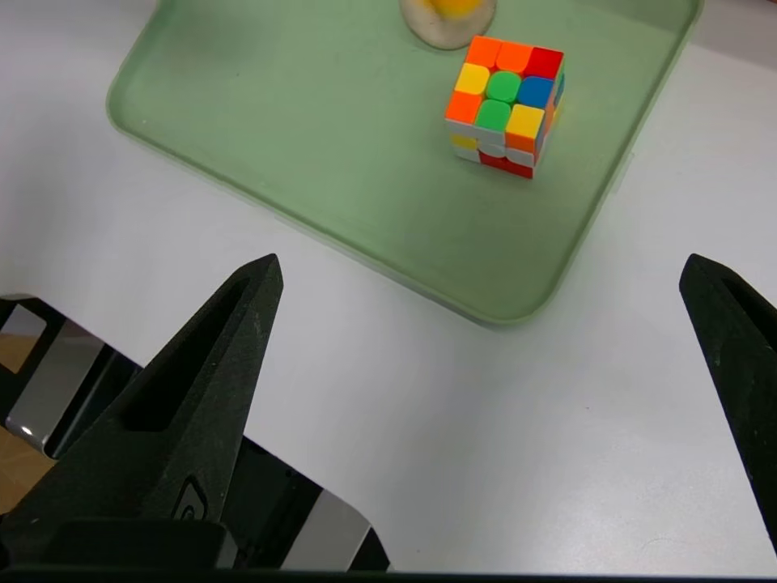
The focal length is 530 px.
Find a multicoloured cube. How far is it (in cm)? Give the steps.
Location: (507, 94)
Endpoints: (485, 163), (523, 44)
Apparent size = √((523 − 485)² + (163 − 44)²) = 125 px
Physical size ≈ 7.2 cm
Distance from the camera = focal length × physical size ÷ apparent size = 530 × 7.2 ÷ 125 = 30.5 cm
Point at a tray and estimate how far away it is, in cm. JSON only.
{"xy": [287, 94], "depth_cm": 39.2}
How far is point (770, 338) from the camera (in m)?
0.093
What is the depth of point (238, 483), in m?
0.468
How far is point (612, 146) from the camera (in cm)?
33.9
